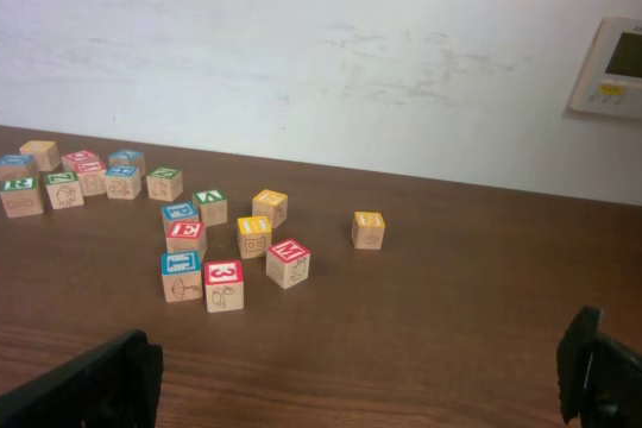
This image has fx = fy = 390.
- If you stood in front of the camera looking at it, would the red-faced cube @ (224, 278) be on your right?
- Yes.
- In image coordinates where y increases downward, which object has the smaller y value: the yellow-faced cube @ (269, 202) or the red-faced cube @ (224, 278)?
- The yellow-faced cube.
